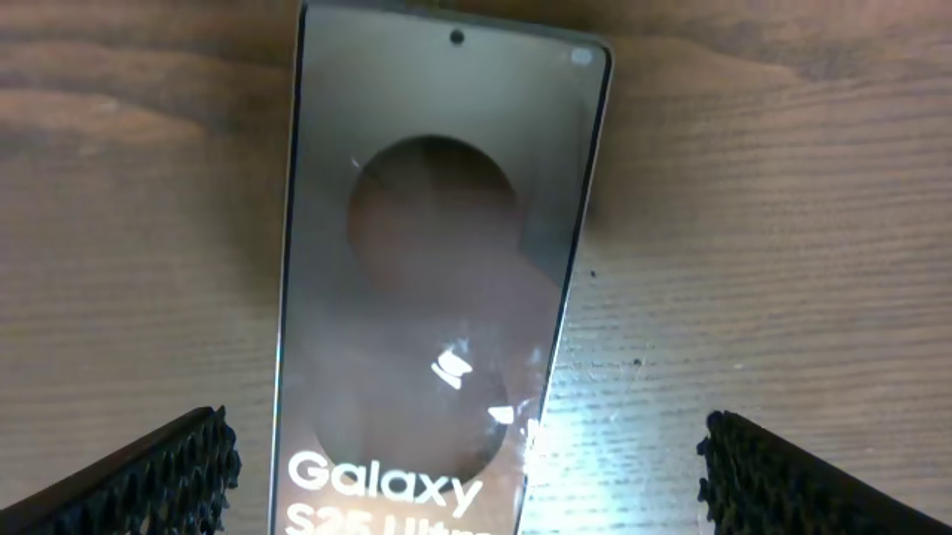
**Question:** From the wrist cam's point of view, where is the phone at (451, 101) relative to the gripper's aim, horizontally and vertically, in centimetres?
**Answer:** left by 0.6 centimetres; up by 5.7 centimetres

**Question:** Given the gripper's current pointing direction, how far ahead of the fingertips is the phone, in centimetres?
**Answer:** about 5.2 centimetres

